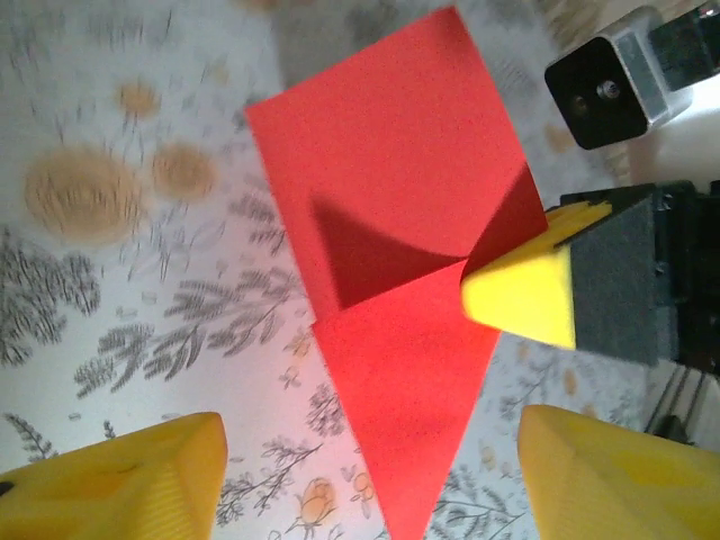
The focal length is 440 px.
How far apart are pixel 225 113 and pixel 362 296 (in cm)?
13.5

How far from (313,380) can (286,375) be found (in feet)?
0.049

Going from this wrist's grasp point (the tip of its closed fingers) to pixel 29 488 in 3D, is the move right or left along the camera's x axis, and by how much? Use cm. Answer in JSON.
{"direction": "left", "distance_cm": 5.1}

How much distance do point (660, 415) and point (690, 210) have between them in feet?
1.337

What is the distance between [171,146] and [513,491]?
283 mm

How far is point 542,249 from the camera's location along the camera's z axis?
14.7 centimetres

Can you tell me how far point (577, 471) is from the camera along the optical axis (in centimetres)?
6.9

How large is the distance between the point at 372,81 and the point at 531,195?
72 millimetres

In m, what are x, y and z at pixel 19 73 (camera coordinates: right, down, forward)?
(-0.135, -0.077, 0.170)

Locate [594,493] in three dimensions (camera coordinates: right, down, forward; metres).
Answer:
(0.034, 0.033, 0.065)

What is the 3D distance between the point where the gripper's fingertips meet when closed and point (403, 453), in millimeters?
74

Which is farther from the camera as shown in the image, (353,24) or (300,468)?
(353,24)

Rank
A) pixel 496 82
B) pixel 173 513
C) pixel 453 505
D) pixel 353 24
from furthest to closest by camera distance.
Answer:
pixel 496 82 > pixel 353 24 > pixel 453 505 > pixel 173 513

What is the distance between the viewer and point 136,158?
190 mm

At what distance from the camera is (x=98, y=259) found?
16.9cm

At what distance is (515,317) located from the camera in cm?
15.1

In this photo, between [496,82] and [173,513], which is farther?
[496,82]

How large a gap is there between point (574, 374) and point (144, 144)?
35.8 cm

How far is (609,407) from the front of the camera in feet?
1.286

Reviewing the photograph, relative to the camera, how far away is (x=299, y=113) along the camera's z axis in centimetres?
15.8

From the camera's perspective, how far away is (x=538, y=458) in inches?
3.35

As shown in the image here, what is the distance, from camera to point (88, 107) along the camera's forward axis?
18.3 cm

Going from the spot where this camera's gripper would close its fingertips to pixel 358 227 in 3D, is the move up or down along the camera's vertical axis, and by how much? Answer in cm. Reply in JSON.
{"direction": "up", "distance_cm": 4.9}

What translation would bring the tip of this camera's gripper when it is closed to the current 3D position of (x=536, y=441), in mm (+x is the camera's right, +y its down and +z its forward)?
(32, -1, -8)

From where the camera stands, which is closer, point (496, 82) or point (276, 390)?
point (276, 390)

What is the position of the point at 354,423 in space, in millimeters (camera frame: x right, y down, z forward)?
(-3, 54, 155)

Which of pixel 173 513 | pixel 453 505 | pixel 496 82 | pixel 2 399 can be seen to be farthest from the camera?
pixel 496 82
